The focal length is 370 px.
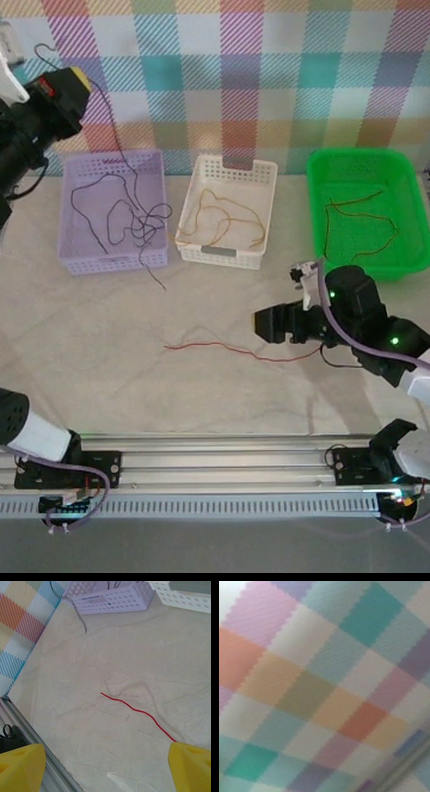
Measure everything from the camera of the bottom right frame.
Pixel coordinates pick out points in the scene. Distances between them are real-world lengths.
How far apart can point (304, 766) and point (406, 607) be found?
0.37 meters

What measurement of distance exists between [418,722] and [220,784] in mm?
470

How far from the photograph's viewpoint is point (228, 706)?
23.86 inches

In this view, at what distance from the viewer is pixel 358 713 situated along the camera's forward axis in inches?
30.51

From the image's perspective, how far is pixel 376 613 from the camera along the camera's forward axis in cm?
64.7

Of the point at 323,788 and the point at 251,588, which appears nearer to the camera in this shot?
the point at 251,588

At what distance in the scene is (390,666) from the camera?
740mm

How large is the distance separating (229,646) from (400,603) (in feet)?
0.97

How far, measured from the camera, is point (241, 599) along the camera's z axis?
51.0 centimetres

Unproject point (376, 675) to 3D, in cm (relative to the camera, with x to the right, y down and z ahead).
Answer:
(9.6, -1.9, 73.6)

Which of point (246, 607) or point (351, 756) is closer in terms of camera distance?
point (246, 607)

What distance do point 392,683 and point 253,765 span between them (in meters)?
0.32

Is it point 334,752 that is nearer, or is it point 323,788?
point 334,752

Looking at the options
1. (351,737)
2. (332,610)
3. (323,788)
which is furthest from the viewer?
(323,788)

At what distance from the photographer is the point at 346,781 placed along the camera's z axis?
90.9 cm

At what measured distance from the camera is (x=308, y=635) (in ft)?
1.99

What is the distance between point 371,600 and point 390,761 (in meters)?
0.46

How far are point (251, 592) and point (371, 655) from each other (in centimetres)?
27.0

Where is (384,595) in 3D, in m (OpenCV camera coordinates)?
(0.093, -0.145, 0.634)

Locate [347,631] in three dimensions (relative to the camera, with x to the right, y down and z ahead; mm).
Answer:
(36, -90, 638)

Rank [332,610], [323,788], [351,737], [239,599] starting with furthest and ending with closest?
[323,788] > [351,737] > [332,610] > [239,599]

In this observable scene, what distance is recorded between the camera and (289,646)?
1.957ft

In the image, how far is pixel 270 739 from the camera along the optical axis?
698 mm
